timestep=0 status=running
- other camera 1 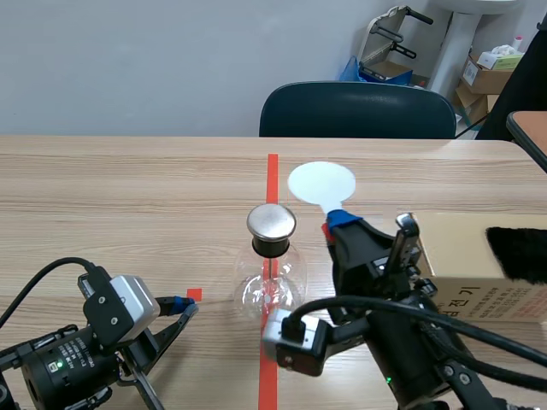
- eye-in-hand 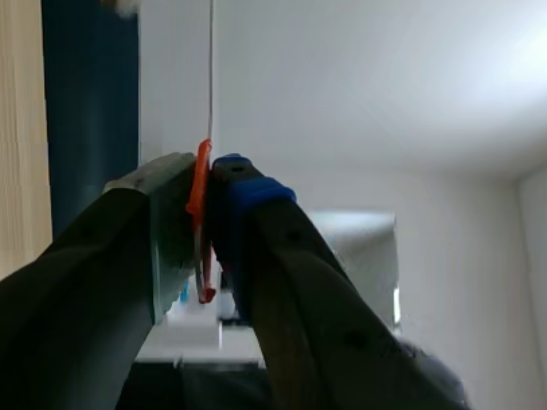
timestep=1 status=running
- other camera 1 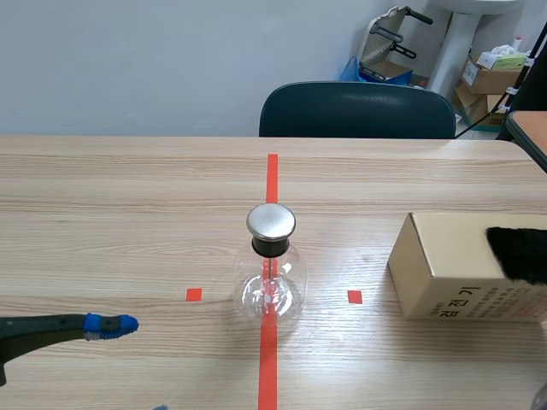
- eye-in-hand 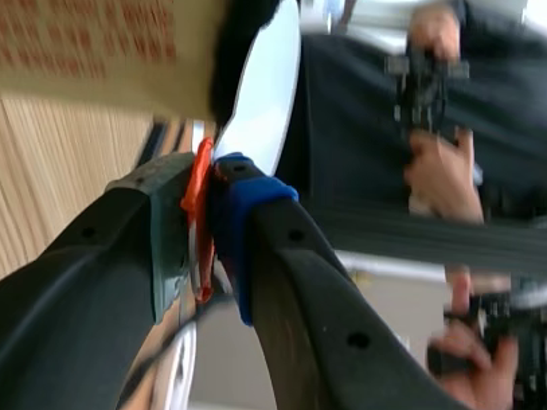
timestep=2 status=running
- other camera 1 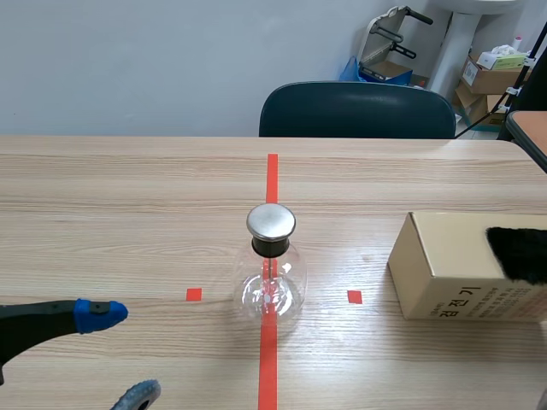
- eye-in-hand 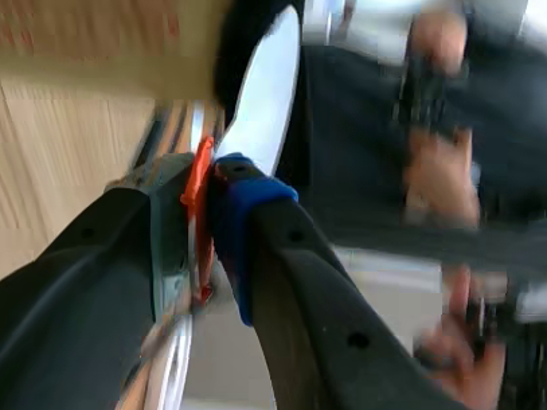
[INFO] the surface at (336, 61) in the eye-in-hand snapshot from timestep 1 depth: 96cm
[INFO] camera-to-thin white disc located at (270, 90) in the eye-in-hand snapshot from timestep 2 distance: 16cm
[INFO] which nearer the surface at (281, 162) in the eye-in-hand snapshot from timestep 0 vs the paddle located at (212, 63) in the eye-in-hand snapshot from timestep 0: the paddle located at (212, 63) in the eye-in-hand snapshot from timestep 0
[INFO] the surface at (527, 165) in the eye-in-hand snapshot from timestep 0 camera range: 276cm
